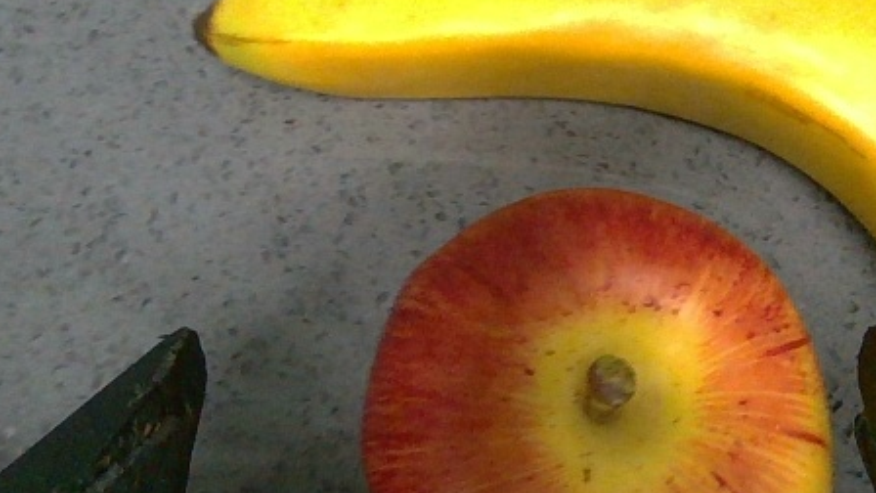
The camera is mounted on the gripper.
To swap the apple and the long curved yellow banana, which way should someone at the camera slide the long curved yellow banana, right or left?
left
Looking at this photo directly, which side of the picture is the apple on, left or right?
right
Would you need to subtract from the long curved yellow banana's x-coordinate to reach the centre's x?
yes
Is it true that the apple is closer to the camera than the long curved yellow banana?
yes
